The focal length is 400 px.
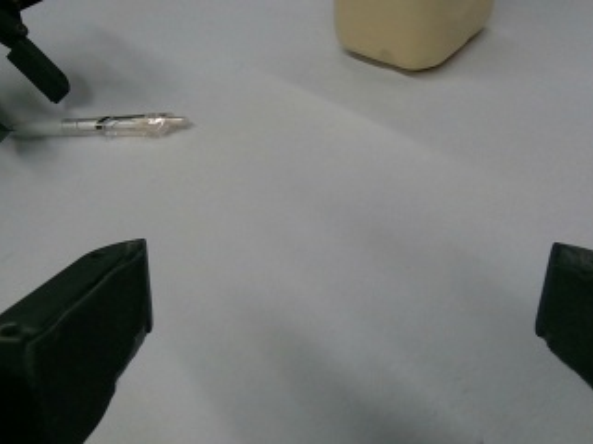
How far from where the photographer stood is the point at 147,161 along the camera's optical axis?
24.9cm

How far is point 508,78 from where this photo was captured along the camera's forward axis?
0.222m

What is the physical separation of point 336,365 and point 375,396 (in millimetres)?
18

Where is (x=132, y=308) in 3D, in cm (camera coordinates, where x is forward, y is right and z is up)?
(7.8, -3.2, -1.7)

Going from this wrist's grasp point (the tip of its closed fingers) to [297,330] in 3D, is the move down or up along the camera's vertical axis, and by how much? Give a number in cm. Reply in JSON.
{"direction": "down", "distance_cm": 3.7}

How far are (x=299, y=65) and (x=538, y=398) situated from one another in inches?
9.28

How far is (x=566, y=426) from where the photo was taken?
0.121 metres

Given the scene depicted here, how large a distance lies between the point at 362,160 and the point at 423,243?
0.195 feet

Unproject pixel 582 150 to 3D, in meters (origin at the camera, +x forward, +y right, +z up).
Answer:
(0.181, 0.131, 0.033)

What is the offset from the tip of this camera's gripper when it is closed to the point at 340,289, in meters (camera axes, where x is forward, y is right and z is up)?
(0.055, 0.008, -0.021)

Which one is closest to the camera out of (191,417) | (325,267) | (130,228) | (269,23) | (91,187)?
(191,417)

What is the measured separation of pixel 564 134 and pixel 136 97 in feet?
0.903

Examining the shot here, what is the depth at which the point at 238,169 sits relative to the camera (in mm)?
227

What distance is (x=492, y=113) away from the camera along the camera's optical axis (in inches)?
8.21

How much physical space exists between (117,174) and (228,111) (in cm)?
8.0

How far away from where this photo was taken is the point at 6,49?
0.412 m

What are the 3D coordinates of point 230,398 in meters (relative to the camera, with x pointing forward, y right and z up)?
(0.150, -0.024, -0.066)

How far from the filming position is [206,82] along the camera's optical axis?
291mm

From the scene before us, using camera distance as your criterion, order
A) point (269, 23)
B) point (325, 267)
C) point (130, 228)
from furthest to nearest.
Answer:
point (269, 23) > point (130, 228) > point (325, 267)

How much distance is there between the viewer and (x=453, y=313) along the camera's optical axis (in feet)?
0.493

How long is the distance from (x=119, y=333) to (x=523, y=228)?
6.16 inches

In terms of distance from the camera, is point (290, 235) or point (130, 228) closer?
point (290, 235)

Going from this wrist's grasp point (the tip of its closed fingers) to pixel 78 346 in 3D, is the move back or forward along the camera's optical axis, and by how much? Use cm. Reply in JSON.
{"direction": "back", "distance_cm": 4.9}

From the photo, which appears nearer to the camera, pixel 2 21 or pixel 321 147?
pixel 321 147

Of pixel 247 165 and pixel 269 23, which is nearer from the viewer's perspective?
pixel 247 165

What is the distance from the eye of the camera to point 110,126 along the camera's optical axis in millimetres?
269

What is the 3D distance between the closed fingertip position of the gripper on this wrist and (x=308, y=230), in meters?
0.077
